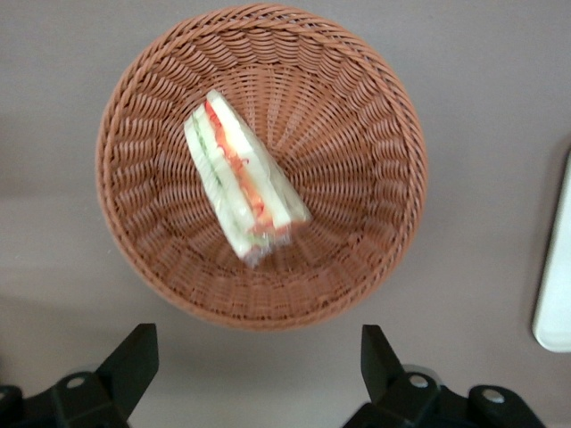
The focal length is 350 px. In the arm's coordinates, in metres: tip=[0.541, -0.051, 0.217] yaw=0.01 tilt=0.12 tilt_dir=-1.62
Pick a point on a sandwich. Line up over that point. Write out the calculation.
Sandwich: at (240, 183)
Going straight down, the gripper lands at: (276, 210)
Error right in the image ≈ -0.023 m
Error up in the image ≈ 0.049 m
Image right, in the arm's axes = (cos(yaw), sin(yaw)) = (cos(0.01), sin(0.01)) = (1.000, 0.010)
Image up, in the arm's axes = (-sin(yaw), cos(yaw)) = (-0.010, 1.000)
Move = error right × image right + error up × image up = -0.023 × (1.000, 0.010) + 0.049 × (-0.010, 1.000) = (-0.023, 0.049) m
Goal = tip + move = (0.541, -0.051) + (-0.023, 0.049) = (0.518, -0.002) m
Length of the move = √((-0.023)² + 0.049²) = 0.054 m
Lined up already (within 0.02 m)? 0.054 ≥ 0.02, so no
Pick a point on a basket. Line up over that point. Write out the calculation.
Basket: at (357, 177)
Going straight down, the gripper lands at: (276, 210)
Error right in the image ≈ 0.081 m
Error up in the image ≈ 0.037 m
Image right, in the arm's axes = (cos(yaw), sin(yaw)) = (cos(0.01), sin(0.01)) = (1.000, 0.010)
Image up, in the arm's axes = (-sin(yaw), cos(yaw)) = (-0.010, 1.000)
Move = error right × image right + error up × image up = 0.081 × (1.000, 0.010) + 0.037 × (-0.010, 1.000) = (0.081, 0.038) m
Goal = tip + move = (0.541, -0.051) + (0.081, 0.038) = (0.622, -0.013) m
Length of the move = √(0.081² + 0.038²) = 0.089 m
Lined up already (within 0.02 m)? 0.089 ≥ 0.02, so no
